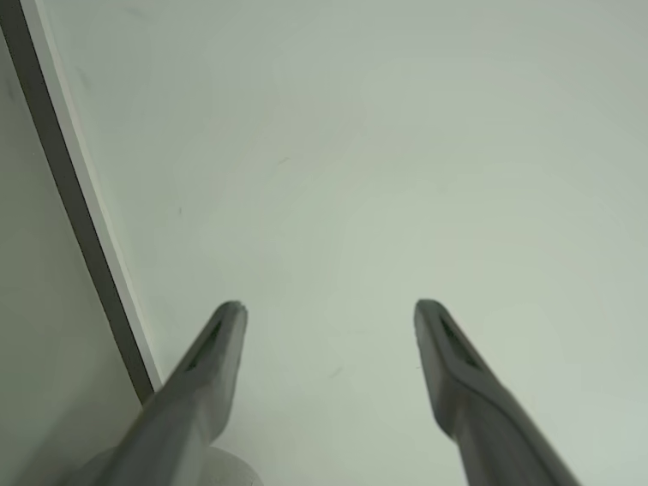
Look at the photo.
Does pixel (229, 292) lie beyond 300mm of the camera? Yes.
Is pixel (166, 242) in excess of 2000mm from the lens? No.
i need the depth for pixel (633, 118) 574mm.
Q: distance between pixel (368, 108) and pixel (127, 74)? 341mm.
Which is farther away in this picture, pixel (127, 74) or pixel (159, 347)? Pixel (159, 347).
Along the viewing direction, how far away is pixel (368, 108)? 595mm.
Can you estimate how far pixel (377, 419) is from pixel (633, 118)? 682mm.
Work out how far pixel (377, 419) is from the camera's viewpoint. 851mm.
